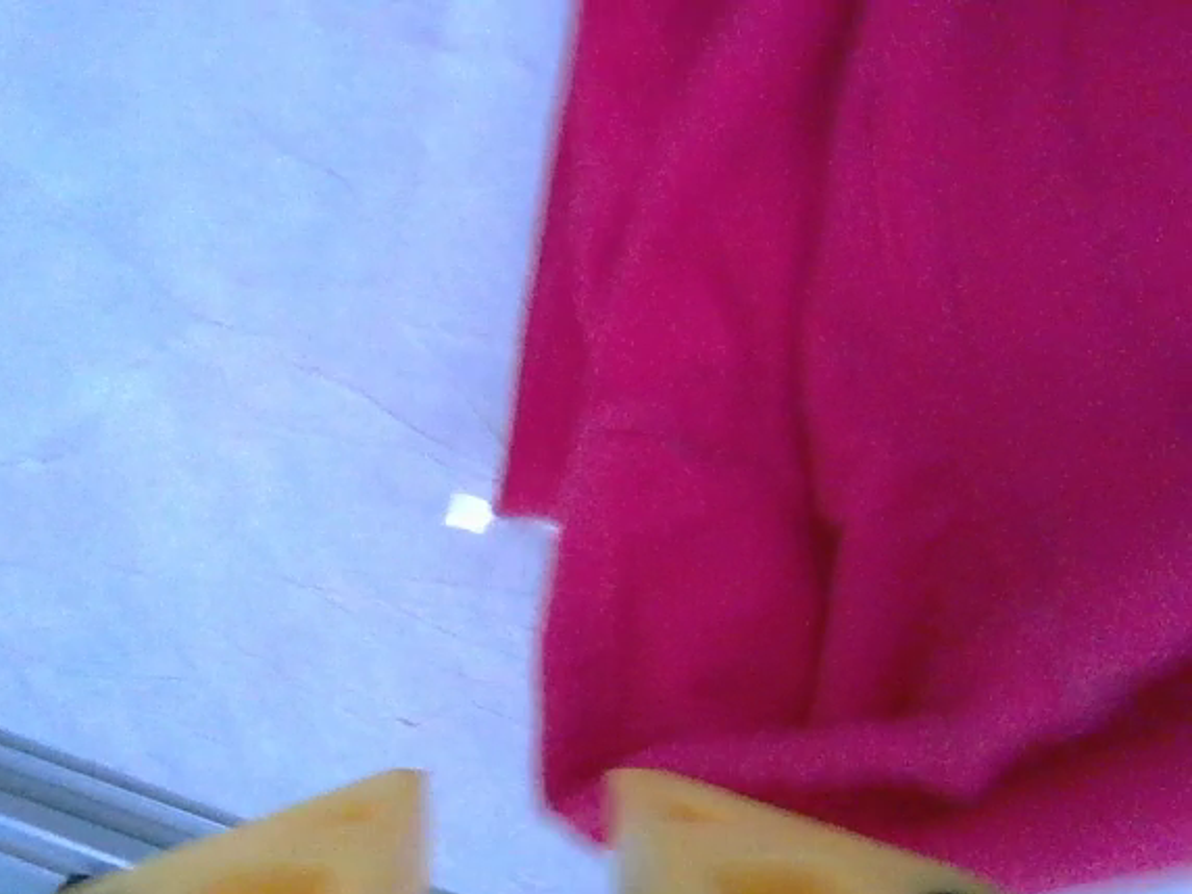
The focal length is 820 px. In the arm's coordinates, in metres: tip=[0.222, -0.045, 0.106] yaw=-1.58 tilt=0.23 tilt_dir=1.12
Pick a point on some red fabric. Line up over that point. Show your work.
Red fabric: pixel (851, 436)
Spot straight below the gripper: (585, 584)
Offset right in the image ≈ 0.044 m
Offset up in the image ≈ 0.025 m
Image right, in the arm's axes = (cos(yaw), sin(yaw)) = (cos(-1.58), sin(-1.58)) = (-0.009, -1.000)
Image up, in the arm's axes = (-sin(yaw), cos(yaw)) = (1.000, -0.009)
Move = offset right · image right + offset up · image up = 0.044 · (-0.009, -1.000) + 0.025 · (1.000, -0.009) = (0.025, -0.044) m
New position = tip + move = (0.222, -0.045) + (0.025, -0.044) = (0.247, -0.089) m
Distance to move = √(0.025² + (-0.044)²) = 0.051 m
Lined up before moving (within 0.02 m)? 0.051 ≥ 0.02, so no
